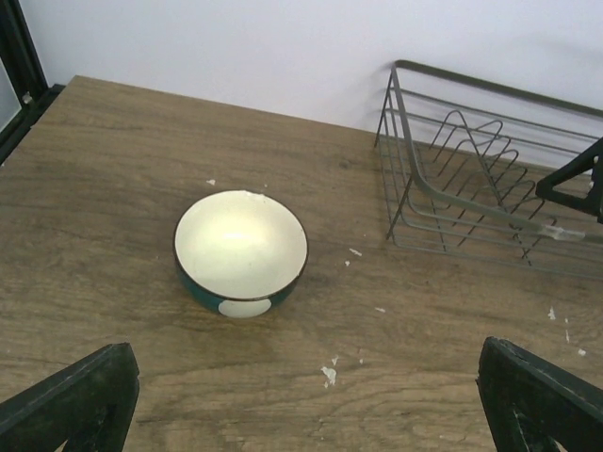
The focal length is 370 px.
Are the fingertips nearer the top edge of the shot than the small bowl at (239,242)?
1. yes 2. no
2
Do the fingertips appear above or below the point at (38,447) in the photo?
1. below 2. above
2
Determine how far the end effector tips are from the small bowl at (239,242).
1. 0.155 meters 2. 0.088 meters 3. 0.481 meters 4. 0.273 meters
4
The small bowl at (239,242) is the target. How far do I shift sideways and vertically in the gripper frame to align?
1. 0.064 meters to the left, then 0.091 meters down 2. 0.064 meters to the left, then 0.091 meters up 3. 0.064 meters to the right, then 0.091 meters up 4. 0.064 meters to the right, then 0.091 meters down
1
